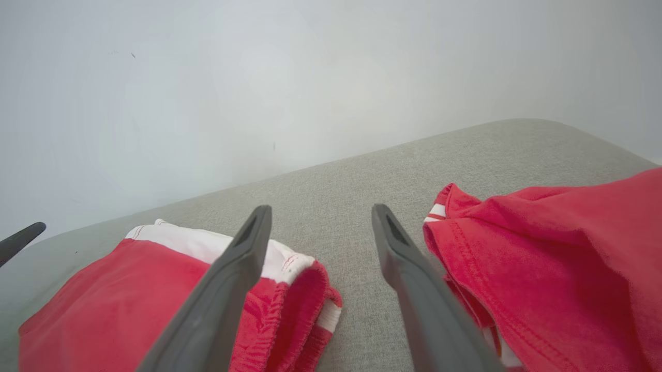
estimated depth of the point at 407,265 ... 75 mm
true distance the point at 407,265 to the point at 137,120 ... 559 mm
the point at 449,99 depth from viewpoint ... 441 mm
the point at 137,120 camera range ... 462 mm
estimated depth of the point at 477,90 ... 427 mm
